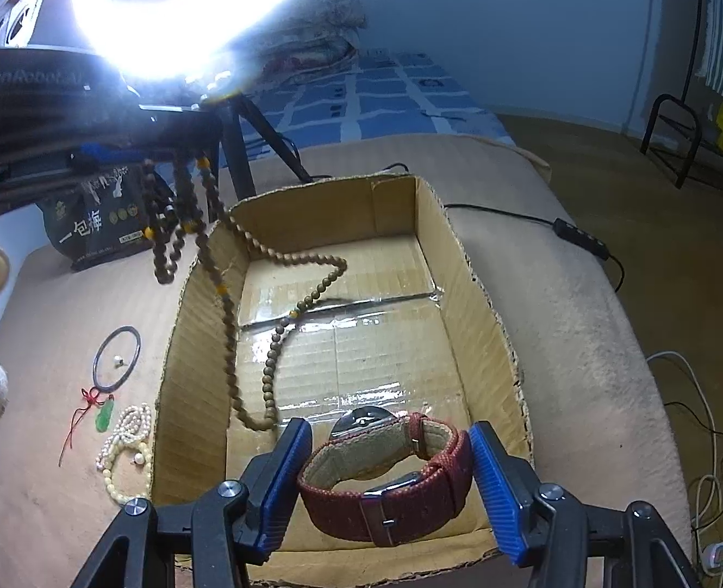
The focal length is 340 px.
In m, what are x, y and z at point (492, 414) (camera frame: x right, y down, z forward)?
(0.066, 0.059, 0.151)

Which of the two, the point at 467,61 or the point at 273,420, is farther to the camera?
the point at 467,61

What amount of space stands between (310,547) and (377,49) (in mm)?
1549

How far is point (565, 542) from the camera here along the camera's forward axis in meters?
0.04

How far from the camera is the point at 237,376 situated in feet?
0.73

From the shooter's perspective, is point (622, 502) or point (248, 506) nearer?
point (248, 506)

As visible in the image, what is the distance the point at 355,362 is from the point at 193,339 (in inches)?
4.27

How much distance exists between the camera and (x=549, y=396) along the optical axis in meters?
0.19

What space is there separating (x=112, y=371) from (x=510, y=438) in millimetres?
331

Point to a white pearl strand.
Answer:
(128,444)

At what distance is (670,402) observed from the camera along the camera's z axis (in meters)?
0.42

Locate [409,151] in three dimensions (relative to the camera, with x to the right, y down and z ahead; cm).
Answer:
(6.0, -19.4, 42.0)

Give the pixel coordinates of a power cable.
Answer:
[574, 231]

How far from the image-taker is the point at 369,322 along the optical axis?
9.29 inches

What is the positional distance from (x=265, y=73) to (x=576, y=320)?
41.44 inches

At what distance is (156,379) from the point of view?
9.29 inches

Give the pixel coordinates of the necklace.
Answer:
[275, 351]

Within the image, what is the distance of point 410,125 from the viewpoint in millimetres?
513

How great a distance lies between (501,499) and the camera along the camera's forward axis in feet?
0.22

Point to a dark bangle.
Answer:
(118, 357)

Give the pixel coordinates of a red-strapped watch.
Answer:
(389, 482)

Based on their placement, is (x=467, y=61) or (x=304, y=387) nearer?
(x=304, y=387)
